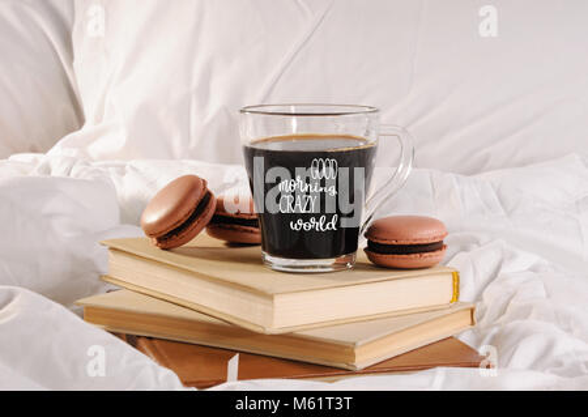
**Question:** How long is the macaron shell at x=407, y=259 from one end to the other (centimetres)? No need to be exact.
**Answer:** 4 centimeters

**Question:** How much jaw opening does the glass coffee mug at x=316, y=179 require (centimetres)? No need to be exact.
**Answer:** 10 centimeters

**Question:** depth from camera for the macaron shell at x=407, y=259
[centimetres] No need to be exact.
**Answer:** 71 centimeters

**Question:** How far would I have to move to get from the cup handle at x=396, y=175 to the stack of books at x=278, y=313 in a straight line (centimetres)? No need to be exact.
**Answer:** 15 centimeters

